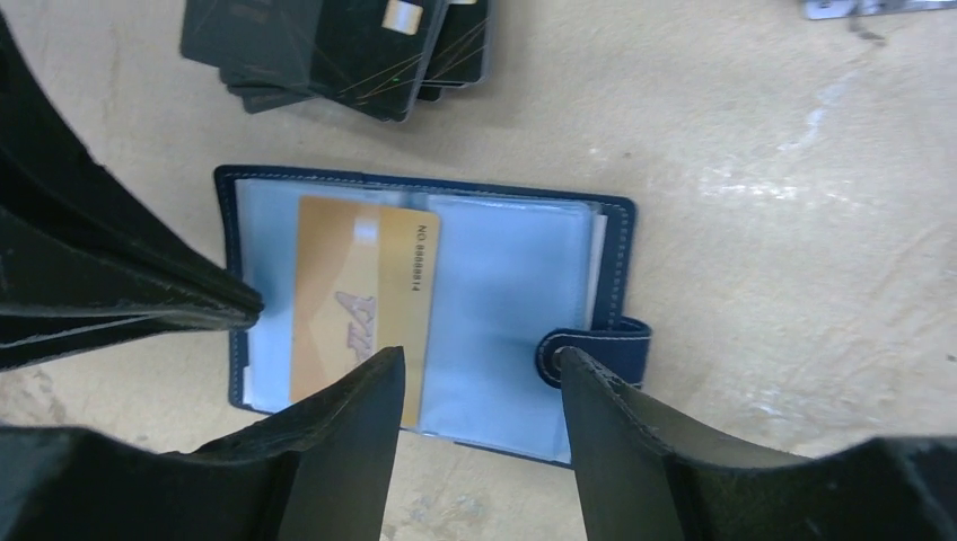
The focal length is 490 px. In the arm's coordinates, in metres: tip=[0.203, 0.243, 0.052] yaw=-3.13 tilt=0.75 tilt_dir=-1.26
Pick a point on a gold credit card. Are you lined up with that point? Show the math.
Gold credit card: pixel (367, 245)
Going straight down, the gripper lands at: (506, 339)
Gap right in the picture ≈ -0.048 m
Gap up in the picture ≈ 0.035 m
Picture right, in the arm's axes = (cos(yaw), sin(yaw)) = (cos(-3.13), sin(-3.13)) = (-1.000, -0.012)
Picture up, in the arm's axes = (-sin(yaw), cos(yaw)) = (0.012, -1.000)
Move = gap right × picture right + gap up × picture up = -0.048 × (-1.000, -0.012) + 0.035 × (0.012, -1.000) = (0.048, -0.034) m
Goal = tip + move = (0.203, 0.243) + (0.048, -0.034) = (0.251, 0.209) m
Distance to move = √(0.048² + (-0.034)²) = 0.059 m
Lined up (within 0.02 m)? 0.059 ≥ 0.02, so no
